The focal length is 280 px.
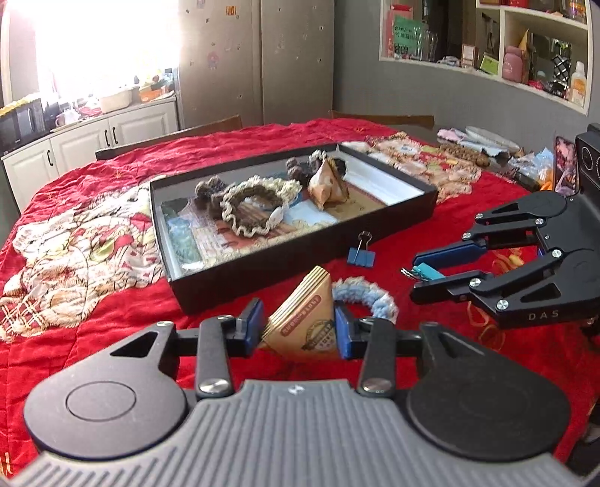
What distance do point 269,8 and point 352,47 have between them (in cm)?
54.4

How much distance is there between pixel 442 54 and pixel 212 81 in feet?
3.922

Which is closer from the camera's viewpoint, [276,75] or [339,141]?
[339,141]

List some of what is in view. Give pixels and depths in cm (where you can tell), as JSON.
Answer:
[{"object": "red cloth", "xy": [94, 300], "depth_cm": 21.5}, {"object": "light blue hair tie", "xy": [369, 296]}, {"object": "tan paper packet", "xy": [304, 318], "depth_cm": 13.7}]

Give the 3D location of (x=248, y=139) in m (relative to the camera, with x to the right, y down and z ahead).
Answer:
(-0.115, -0.233, 0.622)

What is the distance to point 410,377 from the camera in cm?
16.4

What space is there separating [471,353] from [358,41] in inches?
68.09

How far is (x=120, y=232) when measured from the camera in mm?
299

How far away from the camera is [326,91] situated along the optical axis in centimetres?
154.7

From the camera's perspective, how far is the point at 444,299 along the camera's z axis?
17.4 centimetres

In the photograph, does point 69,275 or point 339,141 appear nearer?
point 69,275

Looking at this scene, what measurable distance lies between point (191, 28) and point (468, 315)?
153.7 centimetres

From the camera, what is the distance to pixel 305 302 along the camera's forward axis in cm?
14.1

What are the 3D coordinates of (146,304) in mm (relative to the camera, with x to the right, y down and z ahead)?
(-134, 59, 218)

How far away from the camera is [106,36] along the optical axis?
130.7 cm

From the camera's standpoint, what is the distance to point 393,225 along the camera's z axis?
299 mm

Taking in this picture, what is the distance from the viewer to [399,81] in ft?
3.869
